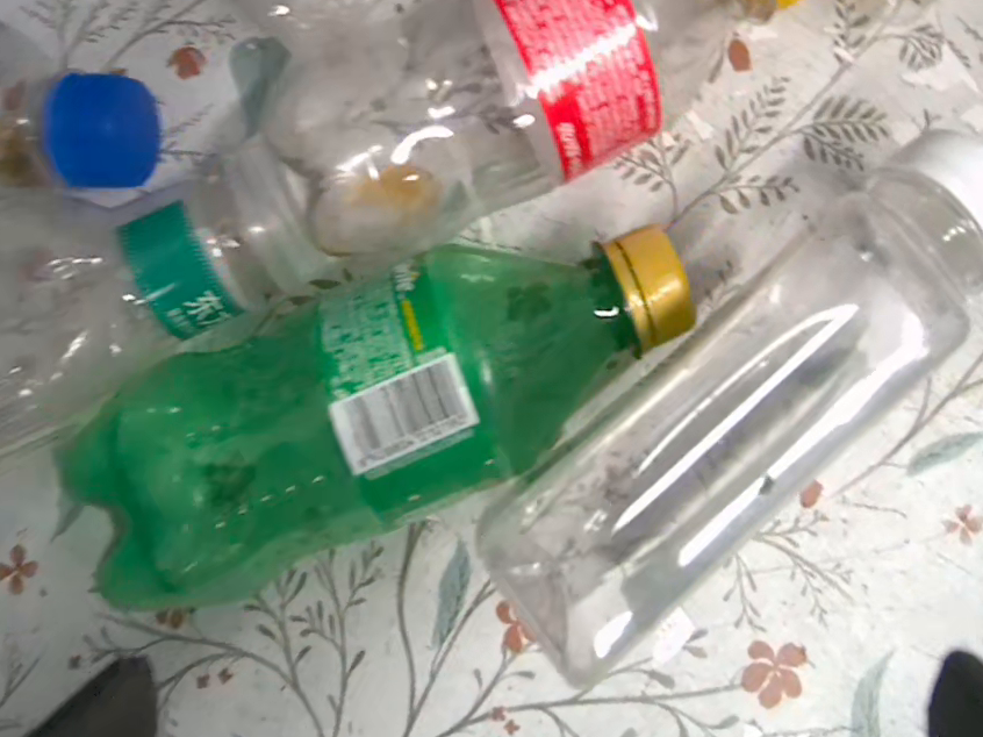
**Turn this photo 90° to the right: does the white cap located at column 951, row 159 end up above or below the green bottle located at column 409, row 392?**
below

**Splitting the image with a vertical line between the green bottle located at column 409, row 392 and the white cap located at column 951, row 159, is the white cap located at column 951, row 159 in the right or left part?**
right

